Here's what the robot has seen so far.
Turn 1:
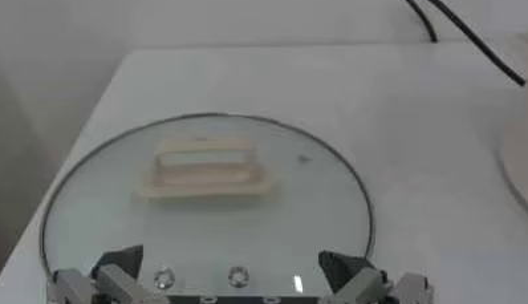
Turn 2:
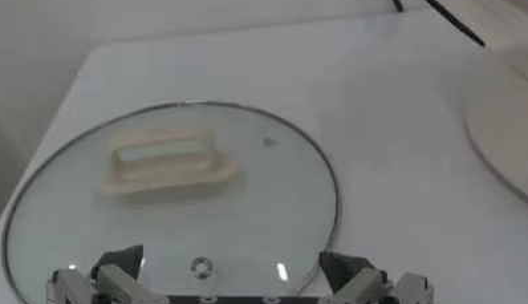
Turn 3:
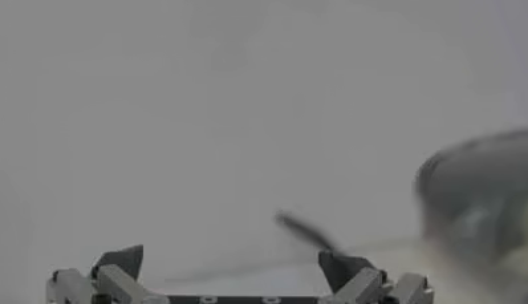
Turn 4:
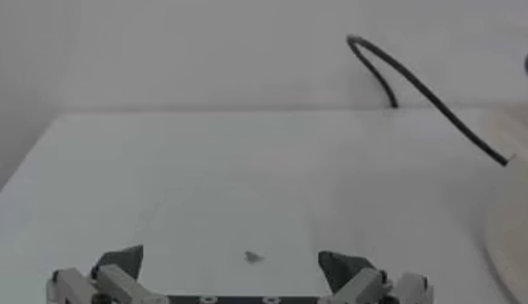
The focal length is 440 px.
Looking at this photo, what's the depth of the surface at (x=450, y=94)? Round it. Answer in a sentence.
Looking through the camera, the surface at (x=450, y=94) is about 62 centimeters away.
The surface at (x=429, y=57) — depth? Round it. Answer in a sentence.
In camera coordinates, the surface at (x=429, y=57) has a depth of 59 centimeters.
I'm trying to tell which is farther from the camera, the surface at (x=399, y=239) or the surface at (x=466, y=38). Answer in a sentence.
Of the pair the surface at (x=399, y=239) and the surface at (x=466, y=38), the one farther out is the surface at (x=466, y=38).
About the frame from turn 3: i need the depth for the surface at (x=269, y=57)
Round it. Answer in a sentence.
Looking through the camera, the surface at (x=269, y=57) is about 53 centimeters away.
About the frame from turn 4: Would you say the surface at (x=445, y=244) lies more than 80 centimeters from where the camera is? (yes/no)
no
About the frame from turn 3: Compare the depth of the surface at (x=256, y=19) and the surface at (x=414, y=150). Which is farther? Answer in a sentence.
Comparing the surface at (x=414, y=150) and the surface at (x=256, y=19), the more distant object is the surface at (x=414, y=150).
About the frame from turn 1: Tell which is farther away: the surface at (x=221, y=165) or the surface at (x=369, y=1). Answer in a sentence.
Checking the surface at (x=221, y=165) against the surface at (x=369, y=1), the farther from the camera turns out to be the surface at (x=369, y=1).
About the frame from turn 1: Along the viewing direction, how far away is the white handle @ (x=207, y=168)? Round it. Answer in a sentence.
Measured from the camera, the white handle @ (x=207, y=168) is 36 centimeters away.
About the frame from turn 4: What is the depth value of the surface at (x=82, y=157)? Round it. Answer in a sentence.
The distance from the camera to the surface at (x=82, y=157) is 46 centimeters.
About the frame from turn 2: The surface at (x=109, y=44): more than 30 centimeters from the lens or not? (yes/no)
yes
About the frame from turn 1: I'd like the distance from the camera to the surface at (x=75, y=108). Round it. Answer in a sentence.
Along the camera's viewing axis, the surface at (x=75, y=108) is 70 centimeters out.
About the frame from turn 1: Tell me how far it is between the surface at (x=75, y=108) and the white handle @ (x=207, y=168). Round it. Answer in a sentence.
The real-world distance between the surface at (x=75, y=108) and the white handle @ (x=207, y=168) is approximately 45 centimeters.
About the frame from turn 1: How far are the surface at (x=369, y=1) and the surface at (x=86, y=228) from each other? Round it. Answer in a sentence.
The actual distance between the surface at (x=369, y=1) and the surface at (x=86, y=228) is close to 49 centimeters.
